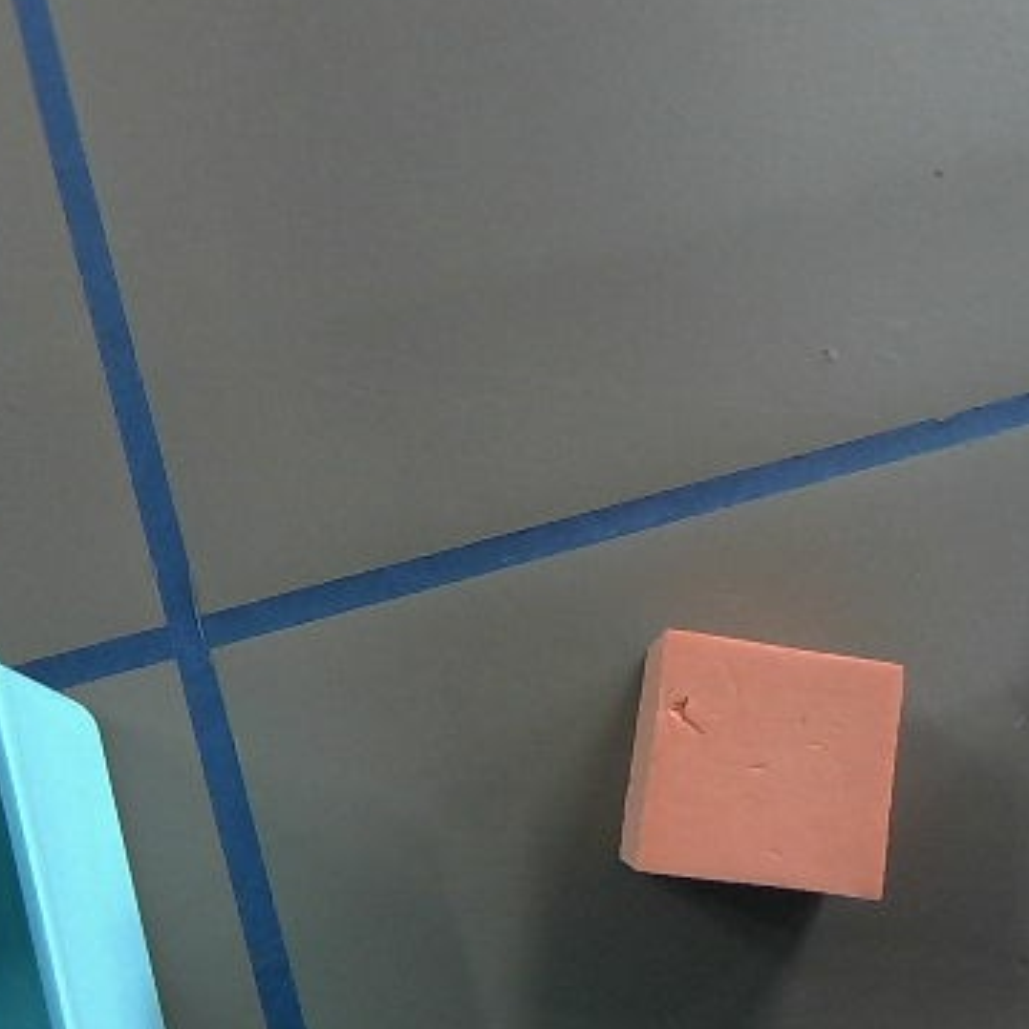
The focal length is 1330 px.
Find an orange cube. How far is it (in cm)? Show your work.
Position in the image: (763, 749)
Edges: (635, 748), (891, 778)
Span in the image = sqrt((891 - 635)**2 + (778 - 748)**2) = 258 px
Actual span ~ 6.5 cm
Distance = focal length * actual span / span in the image = 1330 * 6.5 / 258 = 33.5 cm
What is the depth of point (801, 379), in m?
0.415
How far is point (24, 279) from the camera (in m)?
0.394
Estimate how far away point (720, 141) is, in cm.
42.5
